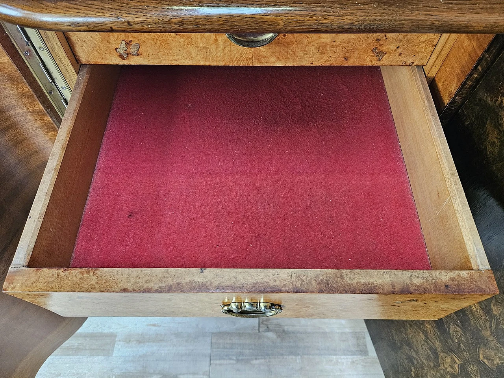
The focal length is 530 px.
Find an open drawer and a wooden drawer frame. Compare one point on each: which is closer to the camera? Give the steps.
Open drawer: at (243, 266), depth ≈ 53.3 cm
Wooden drawer frame: at (226, 287), depth ≈ 46.5 cm
Comparison: 46.5 < 53.3
Closer to the camera: wooden drawer frame
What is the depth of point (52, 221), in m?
0.509
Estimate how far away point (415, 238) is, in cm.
55.9
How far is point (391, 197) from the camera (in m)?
0.588
